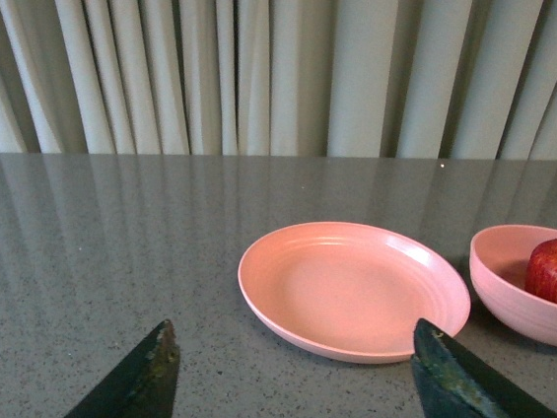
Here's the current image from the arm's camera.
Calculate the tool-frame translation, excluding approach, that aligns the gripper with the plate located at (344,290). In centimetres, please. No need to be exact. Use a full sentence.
To center the plate located at (344,290) on the tool axis, the gripper moves 8 centimetres to the right and 15 centimetres down.

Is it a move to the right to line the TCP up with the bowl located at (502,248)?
Yes

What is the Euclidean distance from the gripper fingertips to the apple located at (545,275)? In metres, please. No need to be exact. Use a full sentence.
The gap from the gripper tips to the apple located at (545,275) is around 0.31 metres.

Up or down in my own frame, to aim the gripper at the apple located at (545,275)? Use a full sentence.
In the gripper frame, pointing straight at the apple located at (545,275) requires the gripper to move down.

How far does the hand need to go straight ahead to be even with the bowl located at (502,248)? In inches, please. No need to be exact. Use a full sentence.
Along the gripper's pointing direction, the bowl located at (502,248) lies ahead of the fingertips by 9 inches.

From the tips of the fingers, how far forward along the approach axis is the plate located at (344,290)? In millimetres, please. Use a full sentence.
The along-axis distance from the fingertips to the plate located at (344,290) works out to 211 millimetres.

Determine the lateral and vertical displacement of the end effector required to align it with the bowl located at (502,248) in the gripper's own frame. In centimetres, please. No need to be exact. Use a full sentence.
The sideways and vertical offset from the gripper's axis to the bowl located at (502,248) is 23 centimetres to the right and 12 centimetres down.

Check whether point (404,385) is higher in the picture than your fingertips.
No.

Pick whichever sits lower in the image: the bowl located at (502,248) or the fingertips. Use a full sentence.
In the image, the fingertips appear lower than the bowl located at (502,248).

